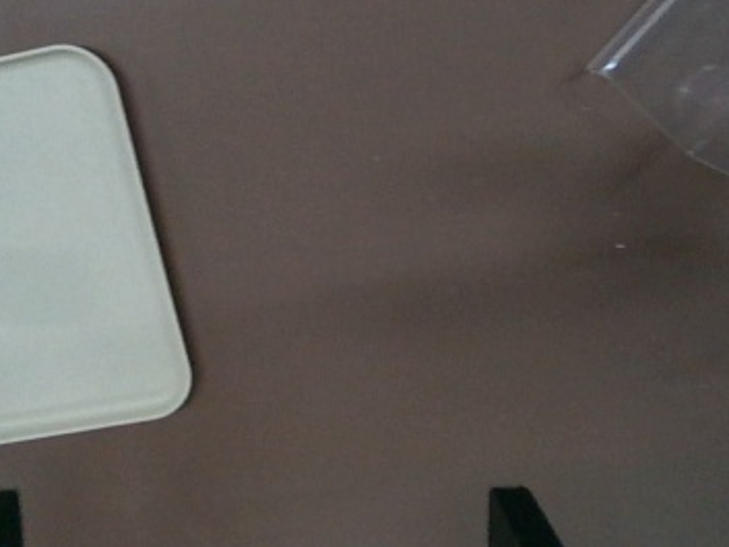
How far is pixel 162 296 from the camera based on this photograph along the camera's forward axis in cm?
54.7

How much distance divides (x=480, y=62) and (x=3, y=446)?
44.1 cm

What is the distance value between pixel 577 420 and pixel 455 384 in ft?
0.304

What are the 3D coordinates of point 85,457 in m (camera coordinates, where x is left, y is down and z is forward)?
(0.209, 0.137, 0.590)

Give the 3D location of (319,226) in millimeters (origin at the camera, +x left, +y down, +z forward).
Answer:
(32, -33, 539)

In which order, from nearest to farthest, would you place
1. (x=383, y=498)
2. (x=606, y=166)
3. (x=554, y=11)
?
(x=554, y=11), (x=606, y=166), (x=383, y=498)

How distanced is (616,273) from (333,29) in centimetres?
25.3

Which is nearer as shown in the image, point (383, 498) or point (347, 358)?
point (347, 358)

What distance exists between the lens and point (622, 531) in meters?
0.623

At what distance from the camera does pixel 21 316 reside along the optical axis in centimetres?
55.1

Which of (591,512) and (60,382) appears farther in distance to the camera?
(591,512)

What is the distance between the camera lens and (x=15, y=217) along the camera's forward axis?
0.528m

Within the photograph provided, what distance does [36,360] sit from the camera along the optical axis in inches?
22.10

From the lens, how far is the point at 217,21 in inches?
19.41

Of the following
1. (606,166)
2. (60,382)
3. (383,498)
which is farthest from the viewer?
(383,498)

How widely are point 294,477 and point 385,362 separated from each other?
115 millimetres

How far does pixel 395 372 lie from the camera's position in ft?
1.888

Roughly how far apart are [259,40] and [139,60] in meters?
0.079

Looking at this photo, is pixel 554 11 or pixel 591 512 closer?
pixel 554 11

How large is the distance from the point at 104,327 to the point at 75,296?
3.0cm

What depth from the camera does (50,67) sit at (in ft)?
1.627

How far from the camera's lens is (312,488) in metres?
0.603

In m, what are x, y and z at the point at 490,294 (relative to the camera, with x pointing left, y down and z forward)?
(-0.086, 0.013, 0.559)
